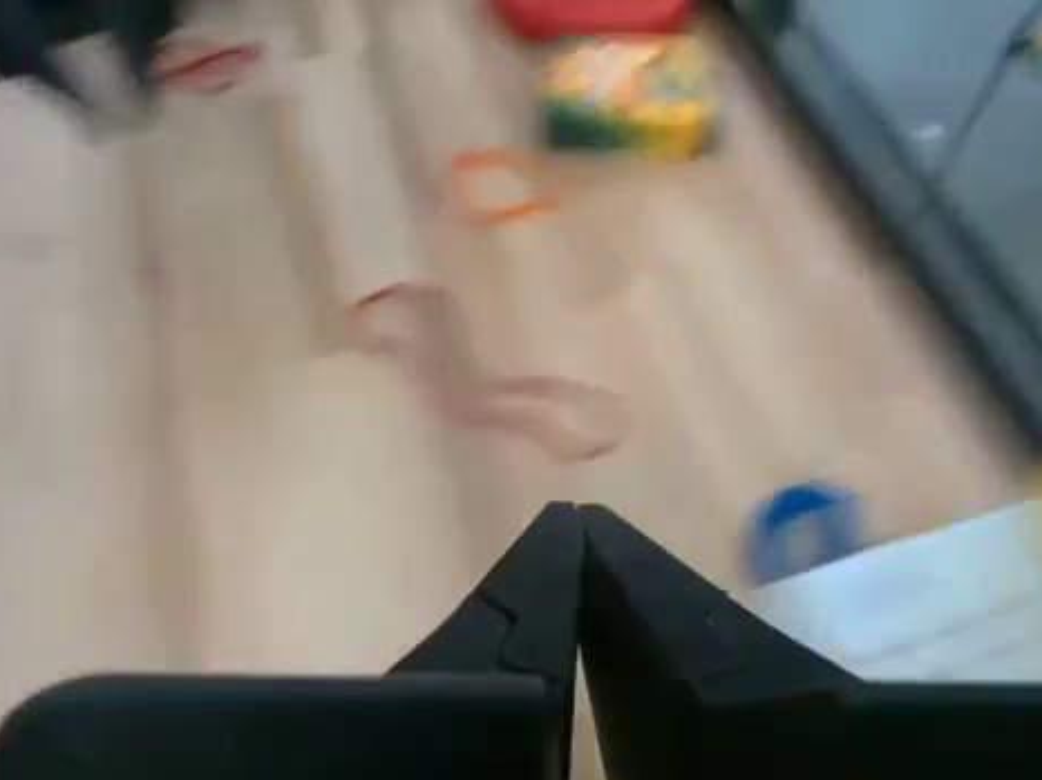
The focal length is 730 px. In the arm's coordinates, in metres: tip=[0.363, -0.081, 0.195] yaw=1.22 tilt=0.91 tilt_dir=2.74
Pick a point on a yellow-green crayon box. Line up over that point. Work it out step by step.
Yellow-green crayon box: at (629, 92)
Spot straight below the gripper: (513, 722)
Offset right in the image ≈ 0.065 m
Offset up in the image ≈ 0.339 m
Image right, in the arm's axes = (cos(yaw), sin(yaw)) = (cos(1.22), sin(1.22)) = (0.344, 0.939)
Image up, in the arm's axes = (-sin(yaw), cos(yaw)) = (-0.939, 0.344)
Move = offset right · image right + offset up · image up = 0.065 · (0.344, 0.939) + 0.339 · (-0.939, 0.344) = (-0.296, 0.178) m
Target = tip + move = (0.363, -0.081) + (-0.296, 0.178) = (0.067, 0.097) m
Length of the move = √((-0.296)² + 0.178²) = 0.345 m
Already lined up (within 0.02 m)? 0.345 ≥ 0.02, so no
